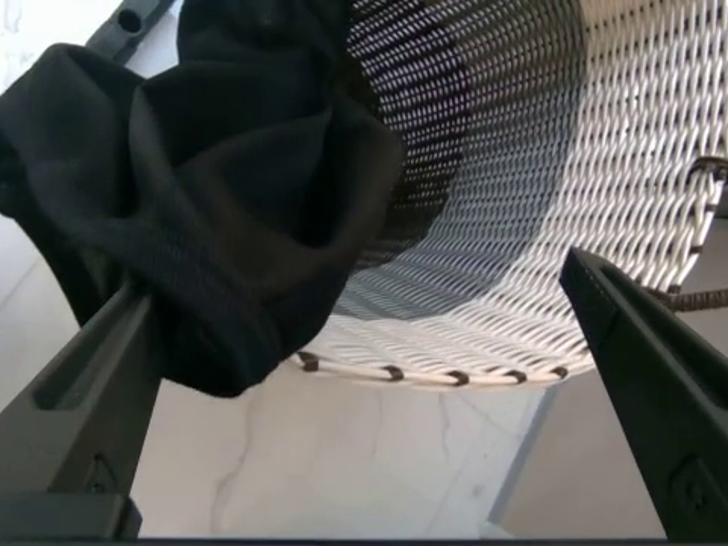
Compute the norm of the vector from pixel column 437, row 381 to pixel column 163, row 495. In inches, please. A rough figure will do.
approx. 20 in
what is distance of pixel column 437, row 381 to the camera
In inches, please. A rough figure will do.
approx. 10 in
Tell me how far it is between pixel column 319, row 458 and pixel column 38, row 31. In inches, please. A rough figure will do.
approx. 25 in
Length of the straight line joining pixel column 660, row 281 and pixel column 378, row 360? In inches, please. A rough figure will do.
approx. 9 in
